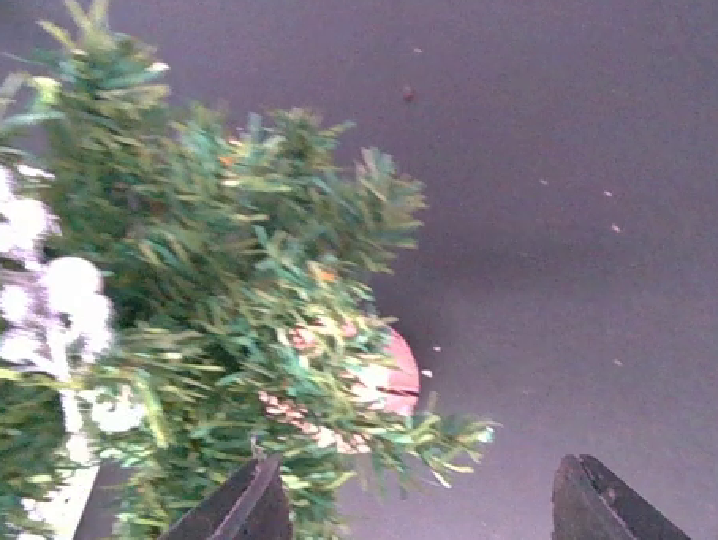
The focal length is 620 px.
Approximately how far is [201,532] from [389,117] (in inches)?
17.13

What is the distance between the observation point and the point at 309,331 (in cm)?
20.3

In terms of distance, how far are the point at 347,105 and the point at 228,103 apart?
12.4 cm

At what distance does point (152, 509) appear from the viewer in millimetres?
197

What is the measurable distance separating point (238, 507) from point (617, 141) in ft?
1.247

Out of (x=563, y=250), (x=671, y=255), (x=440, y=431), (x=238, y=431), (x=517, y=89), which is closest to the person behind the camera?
(x=238, y=431)

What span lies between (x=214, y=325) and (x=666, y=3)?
36.0 cm

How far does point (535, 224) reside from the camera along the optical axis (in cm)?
40.4

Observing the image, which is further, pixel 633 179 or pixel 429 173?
pixel 429 173

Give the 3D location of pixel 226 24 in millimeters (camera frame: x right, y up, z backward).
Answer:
(-122, 227, -583)

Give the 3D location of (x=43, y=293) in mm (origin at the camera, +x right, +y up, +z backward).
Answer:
(-74, -6, -149)

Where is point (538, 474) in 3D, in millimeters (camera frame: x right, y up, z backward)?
(110, -125, -370)

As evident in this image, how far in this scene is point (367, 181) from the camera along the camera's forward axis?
0.231 m

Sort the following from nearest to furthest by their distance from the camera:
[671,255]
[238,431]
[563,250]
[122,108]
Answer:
[122,108]
[238,431]
[671,255]
[563,250]

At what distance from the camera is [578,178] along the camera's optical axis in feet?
1.304

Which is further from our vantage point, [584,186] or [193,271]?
[584,186]

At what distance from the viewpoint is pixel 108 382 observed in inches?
6.04

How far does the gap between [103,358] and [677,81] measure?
375 millimetres

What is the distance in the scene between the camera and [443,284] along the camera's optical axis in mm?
426

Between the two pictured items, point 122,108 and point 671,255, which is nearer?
point 122,108

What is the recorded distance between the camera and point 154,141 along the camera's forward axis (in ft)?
0.661

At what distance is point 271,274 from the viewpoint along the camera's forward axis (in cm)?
21.5

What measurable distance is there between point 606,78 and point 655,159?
6.7 cm
